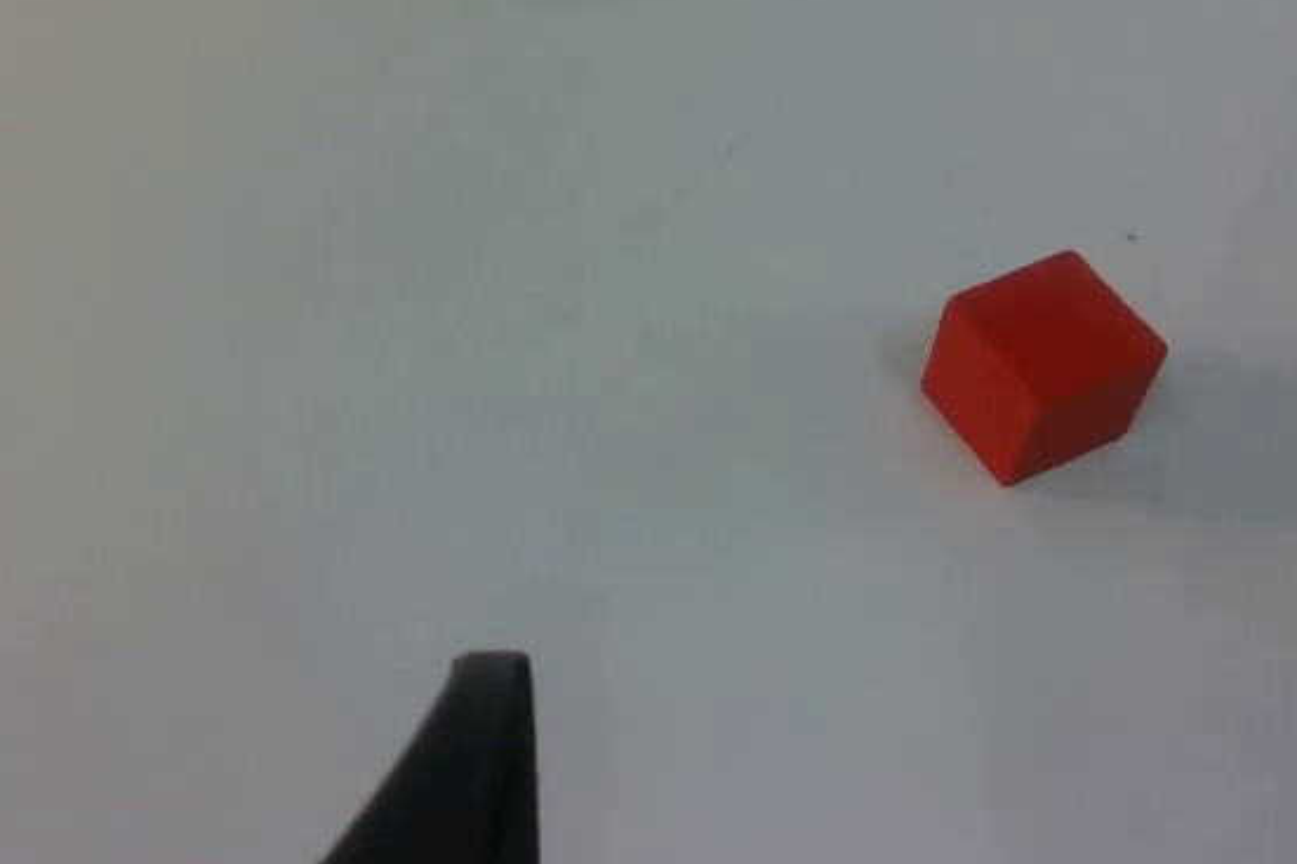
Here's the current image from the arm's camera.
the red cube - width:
66 millimetres
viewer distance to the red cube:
444 millimetres
